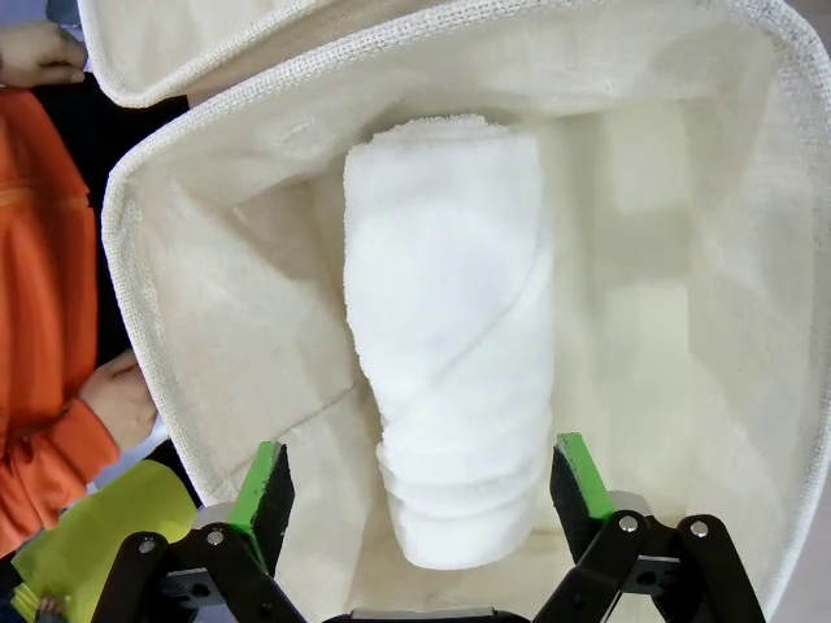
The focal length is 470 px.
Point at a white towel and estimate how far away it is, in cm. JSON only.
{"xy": [448, 338], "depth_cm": 16.7}
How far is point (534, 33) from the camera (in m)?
0.096
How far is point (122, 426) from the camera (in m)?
0.382
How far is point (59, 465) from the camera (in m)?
0.328
